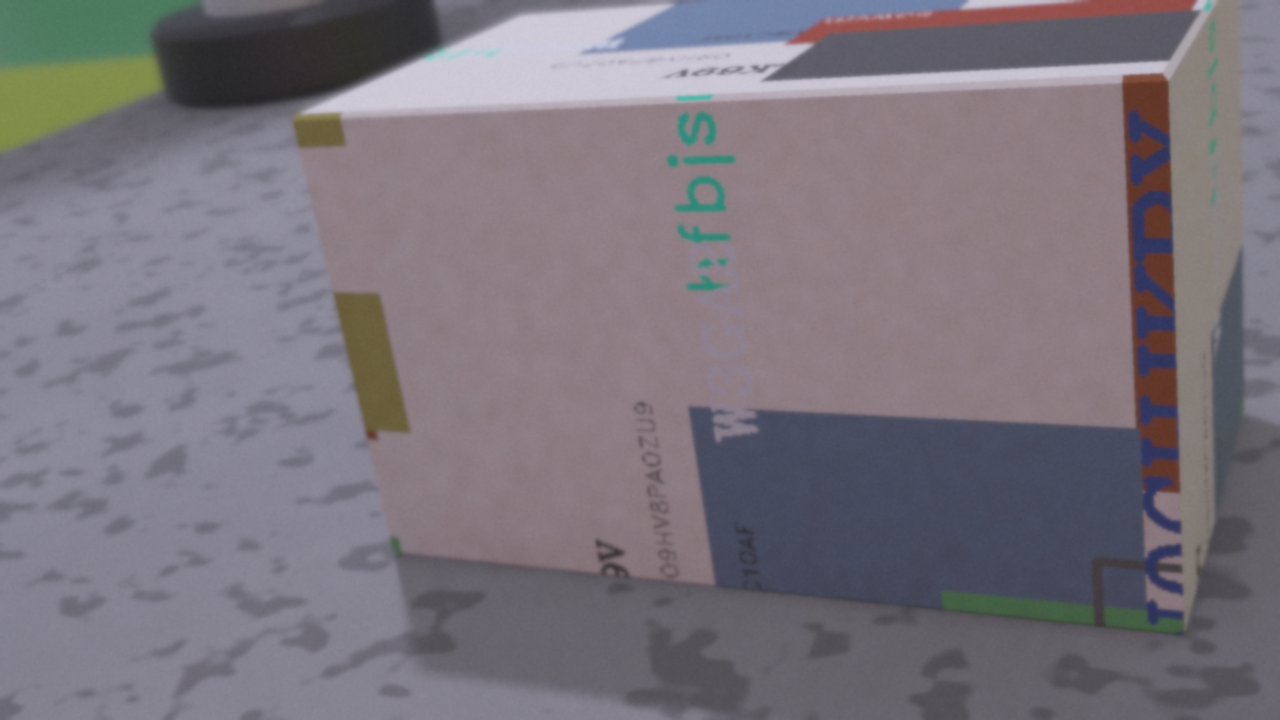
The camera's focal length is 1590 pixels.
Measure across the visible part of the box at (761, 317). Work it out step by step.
Real size: about 14.3 cm
Endpoints: (338, 317), (1243, 317)
Size in the image = 1243 - 338 = 905 px
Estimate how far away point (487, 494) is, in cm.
25.2
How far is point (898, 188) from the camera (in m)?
0.201
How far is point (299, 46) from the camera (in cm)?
65.8
